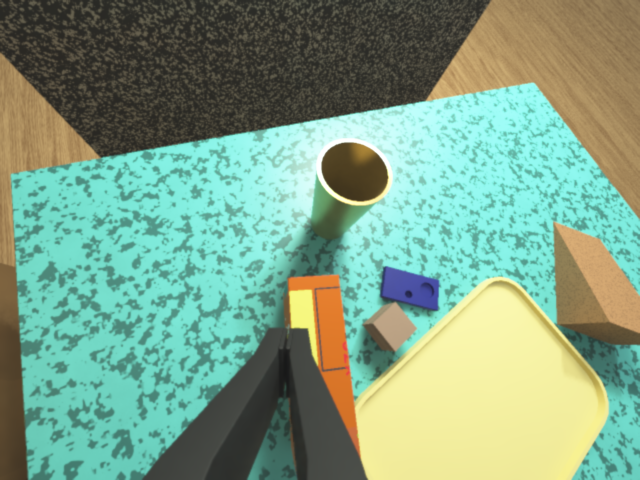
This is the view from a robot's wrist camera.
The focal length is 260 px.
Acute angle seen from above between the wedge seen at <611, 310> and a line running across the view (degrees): 72
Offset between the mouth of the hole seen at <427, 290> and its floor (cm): 0.5
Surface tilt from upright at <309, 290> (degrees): 90
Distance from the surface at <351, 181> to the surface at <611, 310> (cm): 33.7
